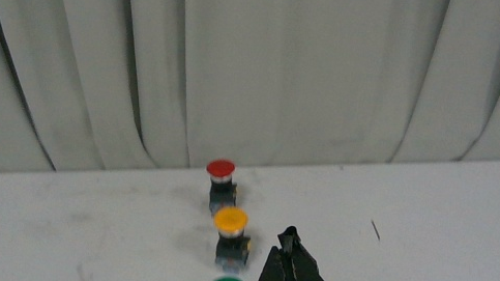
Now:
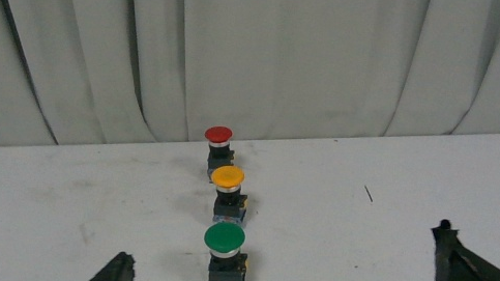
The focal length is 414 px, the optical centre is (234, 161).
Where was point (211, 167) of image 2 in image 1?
[213, 205]
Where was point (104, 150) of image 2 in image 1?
[102, 178]
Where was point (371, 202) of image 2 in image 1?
[378, 240]
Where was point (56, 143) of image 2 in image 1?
[54, 169]
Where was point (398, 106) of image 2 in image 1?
[405, 133]
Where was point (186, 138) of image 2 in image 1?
[187, 164]
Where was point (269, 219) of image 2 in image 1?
hidden
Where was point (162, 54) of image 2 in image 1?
[161, 83]
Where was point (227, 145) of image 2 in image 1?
[229, 180]
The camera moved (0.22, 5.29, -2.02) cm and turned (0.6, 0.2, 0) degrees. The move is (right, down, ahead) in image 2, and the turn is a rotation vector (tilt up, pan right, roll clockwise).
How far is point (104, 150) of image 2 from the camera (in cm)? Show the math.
In image 1: (102, 178)
Lens distortion: small
Corrected for the turn = (102, 178) rotated by (-0.6, -0.2, 0) degrees = (100, 182)
Disparity in y = 182 - 150 = 32 px
Pixels from centre = 182 - 161 = 21 px
Depth = (focal length * move down - pixels from centre * move ahead) / disparity = (414 * 5.29 - 21 * (-2.02)) / 32 = (2190.06 - (-42.42)) / 32 = 2232.48 / 32 = 69.8 cm
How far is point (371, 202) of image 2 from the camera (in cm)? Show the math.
In image 1: (378, 240)
Lens distortion: small
Corrected for the turn = (378, 240) rotated by (-0.6, -0.2, 0) degrees = (377, 244)
Disparity in y = 244 - 202 = 42 px
Pixels from centre = 244 - 161 = 83 px
Depth = (focal length * move down - pixels from centre * move ahead) / disparity = (414 * 5.29 - 83 * (-2.02)) / 42 = (2190.06 - (-167.66)) / 42 = 2357.72 / 42 = 56.1 cm
